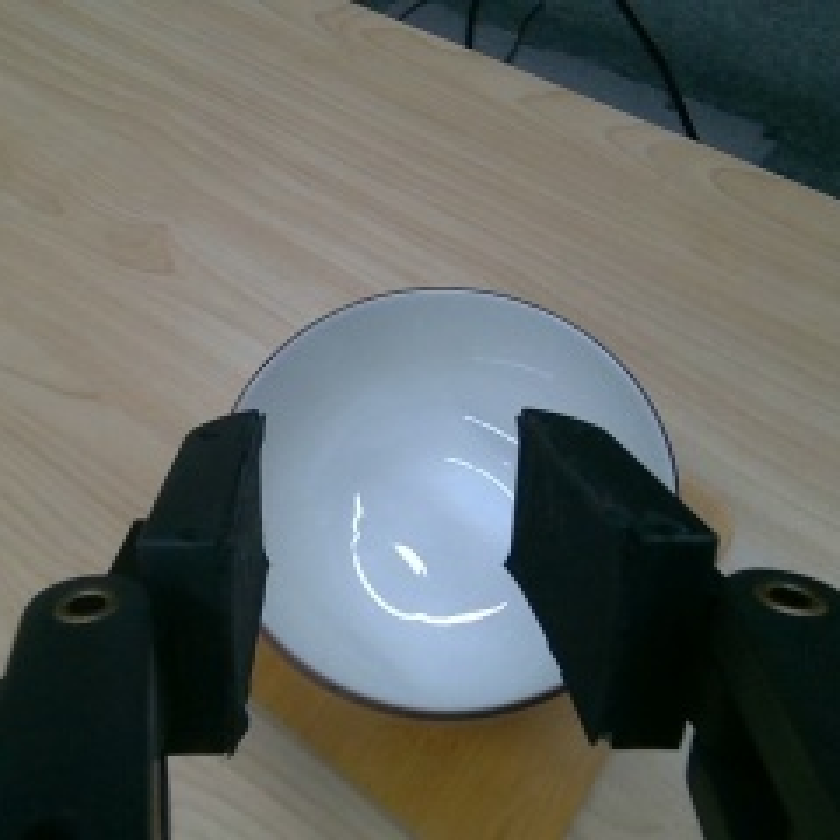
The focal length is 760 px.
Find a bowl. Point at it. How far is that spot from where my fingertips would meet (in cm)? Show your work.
Where the fingertips would meet: at (387, 478), depth ≈ 11.2 cm
Bowl: at (393, 393), depth ≈ 22.9 cm
Forward = object depth − fingertip depth = 22.9 − 11.2 = 11.7 cm
Right of the fingertips ≈ 1.1 cm
Down from the fingertips ≈ -1.7 cm
Straight-line distance = √(forward² + right² + down²) = √(11.7² + 1.1² + (-1.7)²) = 11.9 cm
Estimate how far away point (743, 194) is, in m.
0.312
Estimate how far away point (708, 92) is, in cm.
128.4
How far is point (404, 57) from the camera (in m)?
0.372
